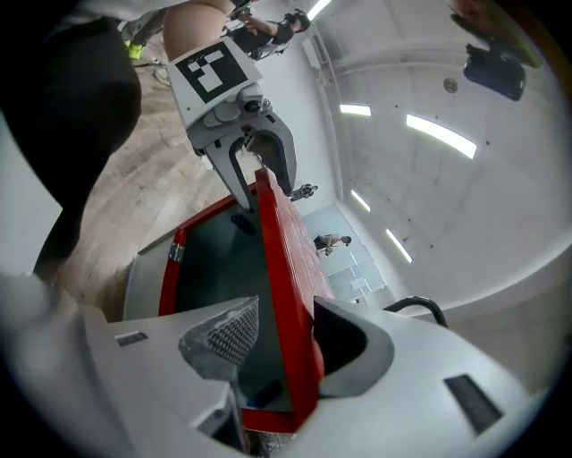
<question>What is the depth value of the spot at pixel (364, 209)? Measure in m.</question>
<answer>5.6 m.</answer>
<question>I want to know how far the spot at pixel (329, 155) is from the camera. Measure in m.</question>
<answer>4.9 m.</answer>
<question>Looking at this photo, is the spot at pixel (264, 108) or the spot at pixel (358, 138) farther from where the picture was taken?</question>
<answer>The spot at pixel (358, 138).</answer>
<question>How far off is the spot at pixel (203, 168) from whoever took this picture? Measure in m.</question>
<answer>1.0 m.</answer>
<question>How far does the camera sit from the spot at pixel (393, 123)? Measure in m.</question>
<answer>2.3 m.</answer>
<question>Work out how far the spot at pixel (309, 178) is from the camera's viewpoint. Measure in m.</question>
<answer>5.5 m.</answer>
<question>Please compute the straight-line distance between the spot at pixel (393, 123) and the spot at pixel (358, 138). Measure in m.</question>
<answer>1.8 m.</answer>
